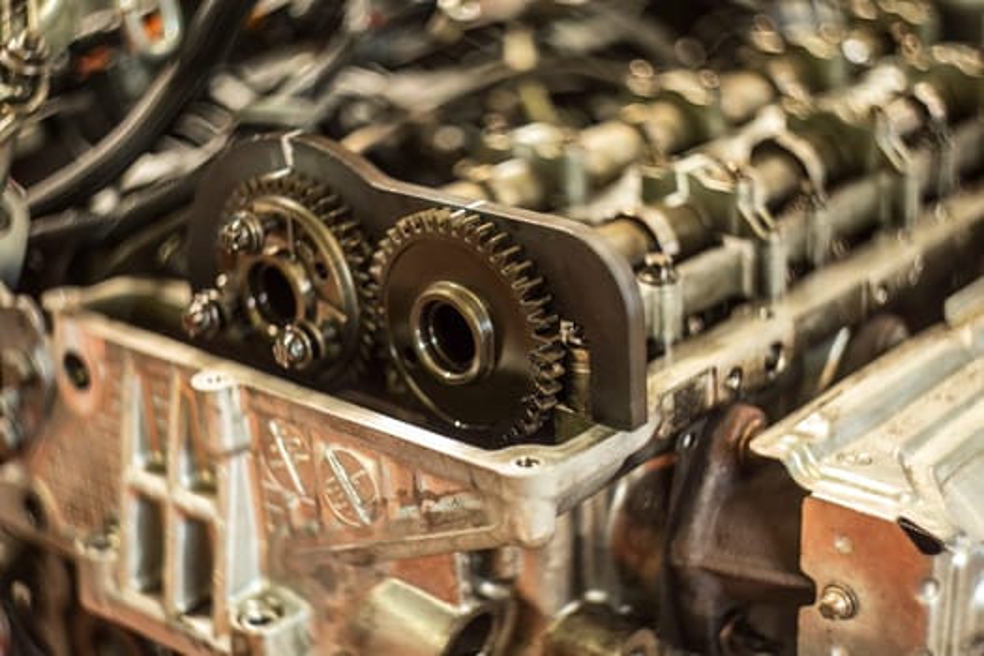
| max dimension of the large toothed gear at (469, 323) | 10.5cm |
| lens-to-large toothed gear at (469, 323) distance | 93.0cm |
